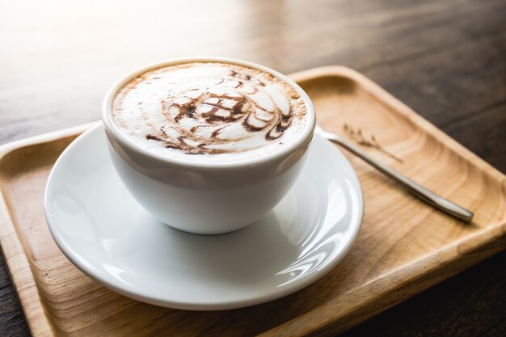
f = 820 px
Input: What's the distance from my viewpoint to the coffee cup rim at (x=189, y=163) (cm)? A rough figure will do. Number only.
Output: 35
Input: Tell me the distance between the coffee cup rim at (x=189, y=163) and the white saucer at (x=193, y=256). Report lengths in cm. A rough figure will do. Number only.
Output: 5
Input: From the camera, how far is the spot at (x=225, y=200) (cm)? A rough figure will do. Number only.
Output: 37
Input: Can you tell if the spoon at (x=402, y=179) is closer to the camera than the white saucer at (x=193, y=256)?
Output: no
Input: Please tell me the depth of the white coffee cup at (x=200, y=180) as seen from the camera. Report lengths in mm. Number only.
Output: 356
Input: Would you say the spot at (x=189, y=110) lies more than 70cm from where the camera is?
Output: no
